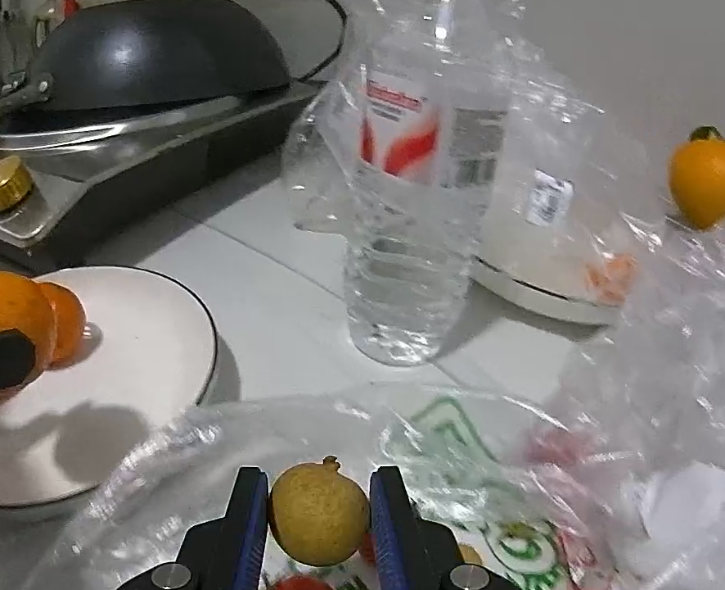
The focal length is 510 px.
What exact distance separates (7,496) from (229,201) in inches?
13.21

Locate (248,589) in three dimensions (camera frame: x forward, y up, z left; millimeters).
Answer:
(78, -53, 20)

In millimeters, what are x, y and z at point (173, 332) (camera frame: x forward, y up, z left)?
(263, -19, 104)

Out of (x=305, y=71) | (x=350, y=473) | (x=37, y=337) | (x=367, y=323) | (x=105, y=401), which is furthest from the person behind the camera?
(x=305, y=71)

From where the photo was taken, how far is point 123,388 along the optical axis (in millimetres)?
238

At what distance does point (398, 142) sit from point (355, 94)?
0.440 ft

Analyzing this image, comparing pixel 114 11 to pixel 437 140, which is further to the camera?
pixel 114 11

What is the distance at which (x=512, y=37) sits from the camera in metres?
0.355

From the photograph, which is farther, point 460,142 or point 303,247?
point 303,247

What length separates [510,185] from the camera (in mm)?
317

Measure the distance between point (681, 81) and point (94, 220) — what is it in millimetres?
558

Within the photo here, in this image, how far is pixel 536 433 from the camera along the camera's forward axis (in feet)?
0.639

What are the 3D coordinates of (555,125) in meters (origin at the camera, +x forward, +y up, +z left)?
(0.297, 0.111, -0.125)

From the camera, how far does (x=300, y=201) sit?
0.459 metres

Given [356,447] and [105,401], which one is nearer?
[356,447]

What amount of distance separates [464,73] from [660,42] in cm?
37.4

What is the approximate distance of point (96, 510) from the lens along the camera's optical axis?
14.4 cm

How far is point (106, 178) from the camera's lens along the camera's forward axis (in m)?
0.300

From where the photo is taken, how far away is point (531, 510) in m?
0.182

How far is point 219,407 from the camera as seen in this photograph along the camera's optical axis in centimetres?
17.8

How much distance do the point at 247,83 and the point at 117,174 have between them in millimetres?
194

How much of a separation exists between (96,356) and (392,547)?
22.9cm

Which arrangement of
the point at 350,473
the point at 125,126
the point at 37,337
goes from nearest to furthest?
the point at 37,337 < the point at 350,473 < the point at 125,126
